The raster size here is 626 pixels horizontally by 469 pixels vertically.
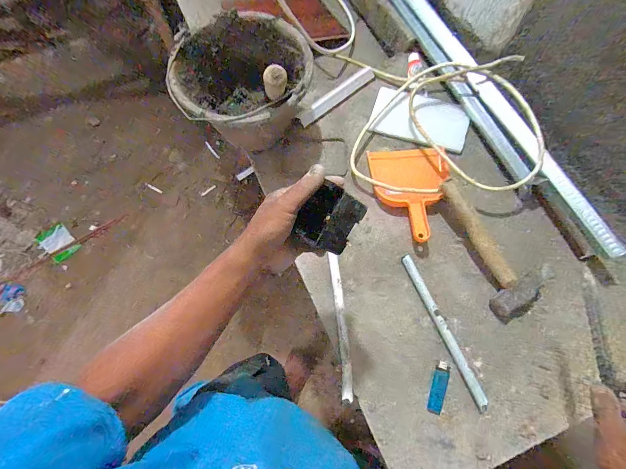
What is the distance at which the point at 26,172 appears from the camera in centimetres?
140.6

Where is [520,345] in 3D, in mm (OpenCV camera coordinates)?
(363, 194, 546)

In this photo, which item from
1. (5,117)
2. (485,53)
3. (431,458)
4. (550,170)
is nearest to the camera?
(431,458)

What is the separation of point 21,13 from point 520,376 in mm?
2023

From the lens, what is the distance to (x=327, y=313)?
0.583 m

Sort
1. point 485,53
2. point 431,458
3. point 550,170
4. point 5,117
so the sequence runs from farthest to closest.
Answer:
point 5,117 > point 485,53 > point 550,170 > point 431,458

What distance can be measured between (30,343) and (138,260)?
1.583 ft

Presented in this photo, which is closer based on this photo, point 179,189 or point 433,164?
point 433,164

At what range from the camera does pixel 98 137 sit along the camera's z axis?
58.26 inches

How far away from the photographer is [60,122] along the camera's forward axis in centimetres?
148.8

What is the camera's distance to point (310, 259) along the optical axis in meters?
0.614

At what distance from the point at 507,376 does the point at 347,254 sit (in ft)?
1.127

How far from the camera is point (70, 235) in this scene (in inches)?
53.17

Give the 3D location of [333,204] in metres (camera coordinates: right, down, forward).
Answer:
(0.023, -0.034, 0.351)

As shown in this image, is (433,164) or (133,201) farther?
(133,201)

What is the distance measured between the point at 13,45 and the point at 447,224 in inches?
75.75

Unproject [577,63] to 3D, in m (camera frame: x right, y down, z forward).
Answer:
(0.437, -0.283, 0.515)

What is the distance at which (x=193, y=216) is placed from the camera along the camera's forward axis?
4.587 feet

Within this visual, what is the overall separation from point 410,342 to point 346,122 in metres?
0.483

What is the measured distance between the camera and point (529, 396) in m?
0.525

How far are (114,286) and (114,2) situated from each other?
1222 millimetres

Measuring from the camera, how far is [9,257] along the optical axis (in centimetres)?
128.5

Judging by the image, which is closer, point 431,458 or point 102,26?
point 431,458
